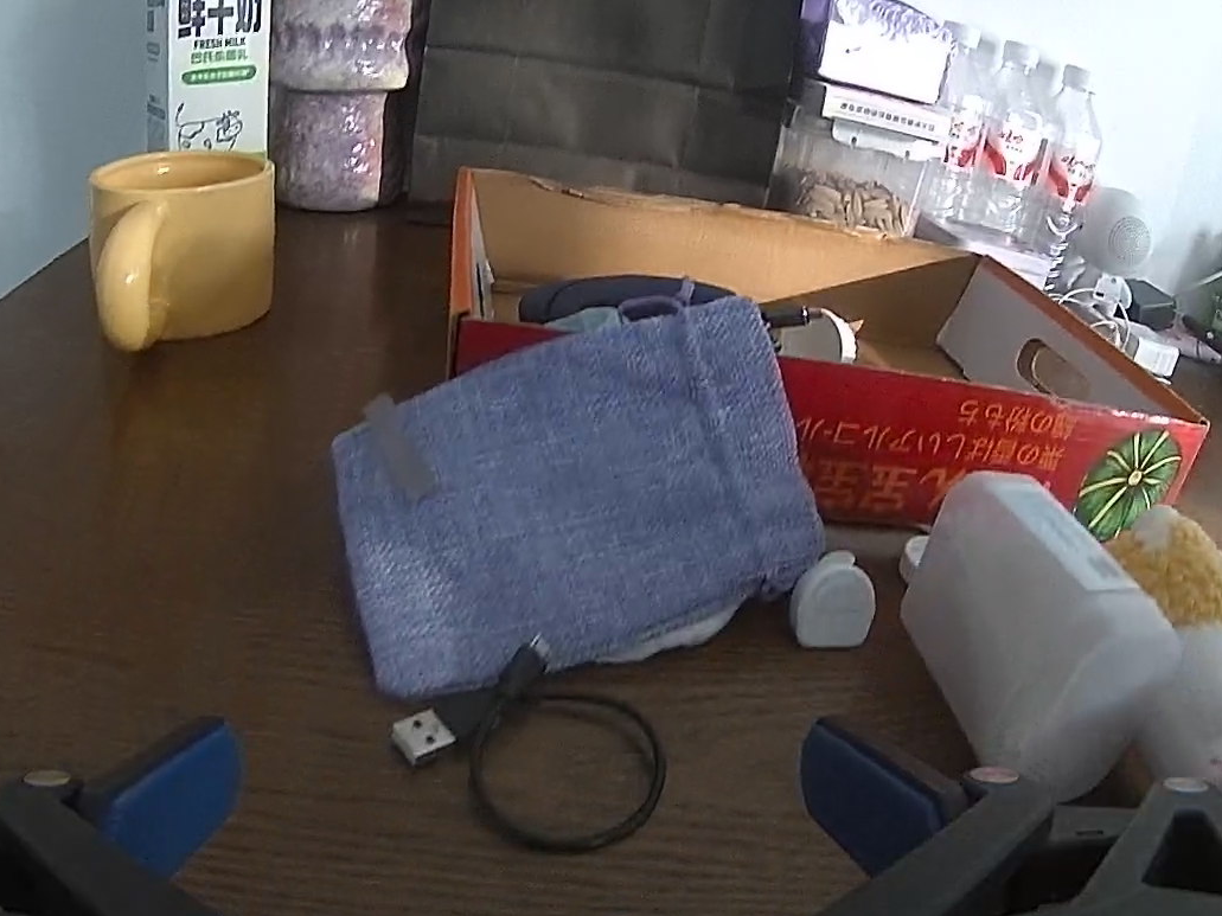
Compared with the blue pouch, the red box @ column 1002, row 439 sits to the right in the photo.
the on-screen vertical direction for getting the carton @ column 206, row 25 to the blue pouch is down
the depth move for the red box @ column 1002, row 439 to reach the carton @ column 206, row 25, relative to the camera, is farther
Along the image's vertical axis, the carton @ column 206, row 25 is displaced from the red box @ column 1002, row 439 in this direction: up.
